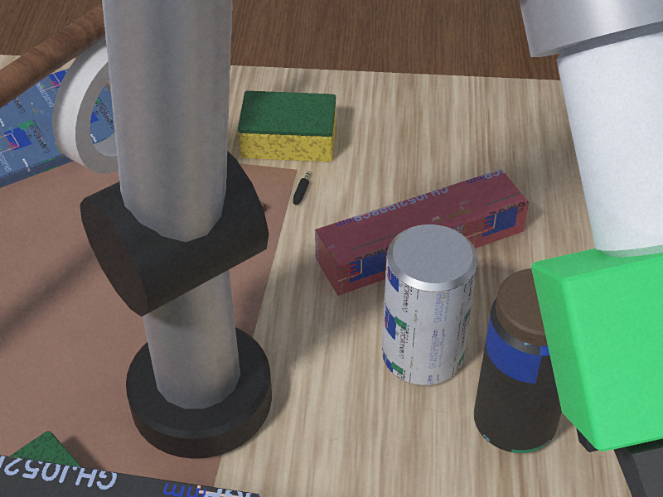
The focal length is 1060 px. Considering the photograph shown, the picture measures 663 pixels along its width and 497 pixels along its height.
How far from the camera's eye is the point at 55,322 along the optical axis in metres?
0.883

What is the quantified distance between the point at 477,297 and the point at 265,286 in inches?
7.12

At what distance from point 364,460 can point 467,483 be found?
7.7 centimetres

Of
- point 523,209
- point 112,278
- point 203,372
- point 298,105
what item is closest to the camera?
point 112,278

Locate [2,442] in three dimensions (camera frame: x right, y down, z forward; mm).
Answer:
(-248, 147, 804)

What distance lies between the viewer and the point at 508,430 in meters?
0.774

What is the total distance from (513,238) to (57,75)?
493mm

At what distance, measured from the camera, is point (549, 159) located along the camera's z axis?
1020 millimetres

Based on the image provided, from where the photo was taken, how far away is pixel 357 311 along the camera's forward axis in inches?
35.13

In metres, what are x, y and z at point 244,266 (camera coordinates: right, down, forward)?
(-0.075, 0.016, 0.926)

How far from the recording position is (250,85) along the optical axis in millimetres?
1097

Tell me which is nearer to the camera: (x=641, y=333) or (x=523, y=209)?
(x=641, y=333)

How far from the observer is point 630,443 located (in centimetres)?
34.9

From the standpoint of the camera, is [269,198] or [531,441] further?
[269,198]

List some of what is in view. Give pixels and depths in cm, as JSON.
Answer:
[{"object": "box", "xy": [452, 206], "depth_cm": 92.3}, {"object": "can", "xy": [428, 303], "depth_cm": 76.3}]

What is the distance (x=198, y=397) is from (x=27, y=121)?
0.406 metres

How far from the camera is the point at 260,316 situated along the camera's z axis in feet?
2.916

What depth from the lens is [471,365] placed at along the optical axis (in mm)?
854
